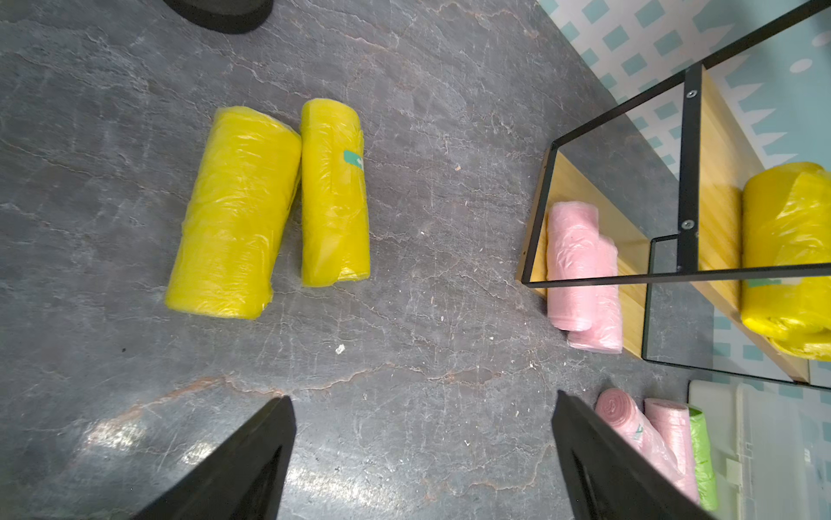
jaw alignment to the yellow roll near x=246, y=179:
Left: 4.5 inches, then up: 1.6 inches.
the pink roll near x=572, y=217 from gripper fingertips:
13.1 inches.
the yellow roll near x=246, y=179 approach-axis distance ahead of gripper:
5.1 inches.
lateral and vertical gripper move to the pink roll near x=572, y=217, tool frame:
Right: 7.4 inches, then down: 1.5 inches.
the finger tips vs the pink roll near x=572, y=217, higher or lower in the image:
Lower.
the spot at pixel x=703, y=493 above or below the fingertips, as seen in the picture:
Below.
